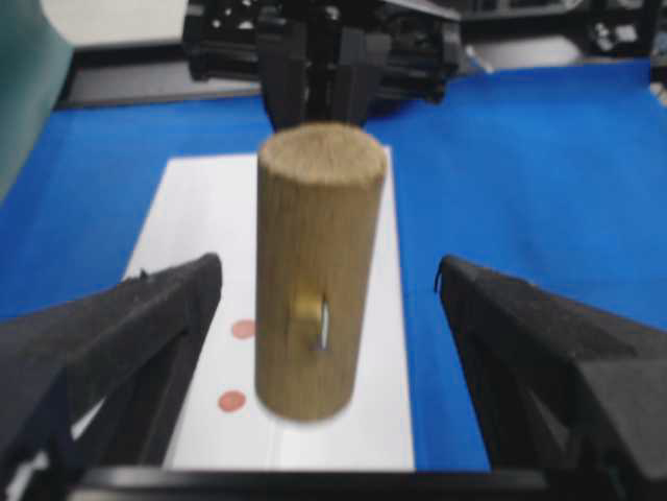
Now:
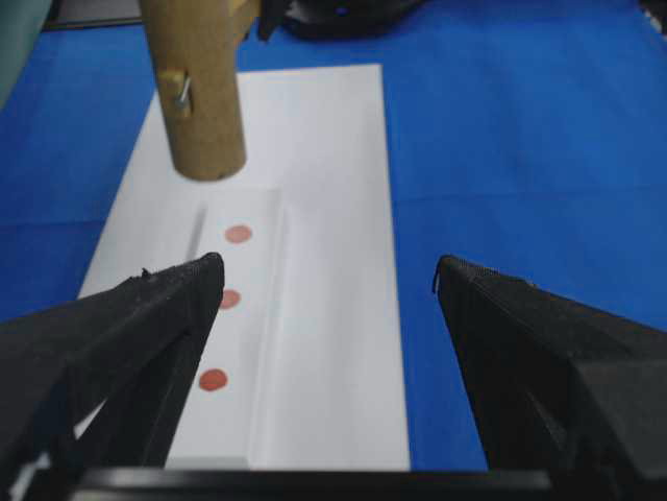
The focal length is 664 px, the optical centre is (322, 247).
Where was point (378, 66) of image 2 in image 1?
[388, 148]
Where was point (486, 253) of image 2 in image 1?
hidden
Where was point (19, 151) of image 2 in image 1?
[24, 236]
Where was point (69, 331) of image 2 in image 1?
on the gripper
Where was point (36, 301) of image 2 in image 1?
hidden
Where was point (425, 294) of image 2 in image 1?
[440, 393]
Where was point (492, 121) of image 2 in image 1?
[504, 205]
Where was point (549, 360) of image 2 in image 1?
on the gripper
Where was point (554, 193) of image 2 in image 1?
[571, 282]
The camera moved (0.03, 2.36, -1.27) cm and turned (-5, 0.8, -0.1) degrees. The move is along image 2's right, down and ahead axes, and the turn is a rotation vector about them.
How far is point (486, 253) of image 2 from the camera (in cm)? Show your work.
Match in image 1: hidden, so can't triangulate
Depth by eye: about 46.4 cm
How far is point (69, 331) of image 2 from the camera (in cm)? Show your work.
Match in image 1: it moves with the camera, so can't triangulate
Depth by eye: about 10.5 cm
